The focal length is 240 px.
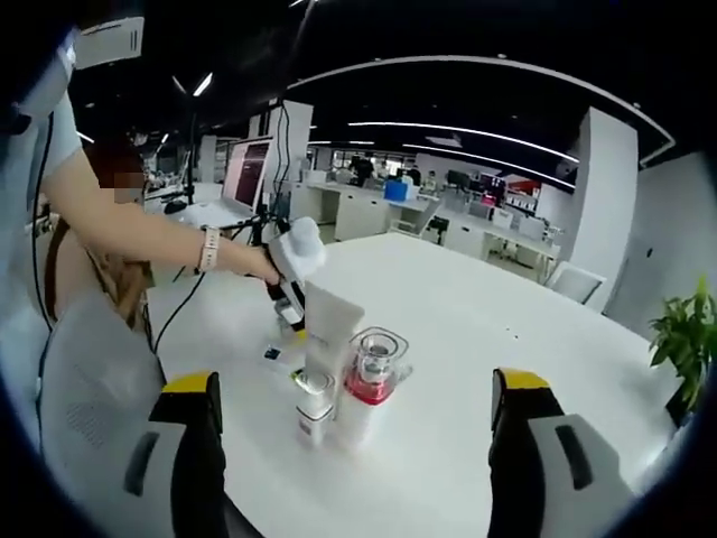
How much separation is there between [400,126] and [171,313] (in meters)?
5.407

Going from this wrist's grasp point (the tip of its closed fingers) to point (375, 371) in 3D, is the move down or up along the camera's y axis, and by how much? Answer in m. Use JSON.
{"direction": "down", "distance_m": 0.022}

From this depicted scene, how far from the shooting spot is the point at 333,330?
0.184 metres

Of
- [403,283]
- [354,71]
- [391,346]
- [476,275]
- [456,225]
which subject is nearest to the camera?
[391,346]

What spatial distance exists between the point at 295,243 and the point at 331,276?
35.3 centimetres

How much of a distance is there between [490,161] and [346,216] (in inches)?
151.51

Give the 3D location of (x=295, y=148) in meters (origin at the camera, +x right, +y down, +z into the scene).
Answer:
(-1.113, -2.212, 3.852)

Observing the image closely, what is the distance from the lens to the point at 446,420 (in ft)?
0.859

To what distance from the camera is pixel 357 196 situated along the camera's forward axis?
2.951 meters

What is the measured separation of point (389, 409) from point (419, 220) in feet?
7.555

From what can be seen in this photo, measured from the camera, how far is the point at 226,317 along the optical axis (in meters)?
0.407

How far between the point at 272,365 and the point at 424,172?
18.273 feet

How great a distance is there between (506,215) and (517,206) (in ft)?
9.575

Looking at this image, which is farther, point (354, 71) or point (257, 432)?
point (354, 71)

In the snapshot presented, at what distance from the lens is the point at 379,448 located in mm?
221

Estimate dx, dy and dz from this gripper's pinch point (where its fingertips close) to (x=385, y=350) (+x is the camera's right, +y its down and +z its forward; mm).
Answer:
(11, 5, 39)

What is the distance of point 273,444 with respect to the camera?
20.6 cm

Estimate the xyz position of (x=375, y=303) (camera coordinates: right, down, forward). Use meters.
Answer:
(0.047, 0.080, 0.546)

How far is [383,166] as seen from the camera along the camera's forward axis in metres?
5.033

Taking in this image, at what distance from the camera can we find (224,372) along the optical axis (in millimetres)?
289

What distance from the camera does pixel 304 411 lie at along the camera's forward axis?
0.180m

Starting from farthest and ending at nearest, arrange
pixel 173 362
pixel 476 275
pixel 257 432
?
pixel 476 275
pixel 173 362
pixel 257 432

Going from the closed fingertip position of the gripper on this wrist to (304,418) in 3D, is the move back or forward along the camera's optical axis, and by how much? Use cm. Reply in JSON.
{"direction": "forward", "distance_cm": 5.6}

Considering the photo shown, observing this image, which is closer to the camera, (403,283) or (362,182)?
(403,283)

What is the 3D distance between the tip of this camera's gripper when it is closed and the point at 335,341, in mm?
64

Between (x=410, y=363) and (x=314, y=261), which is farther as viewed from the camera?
(x=410, y=363)

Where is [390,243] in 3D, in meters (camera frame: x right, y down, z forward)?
(0.153, -0.111, 1.038)
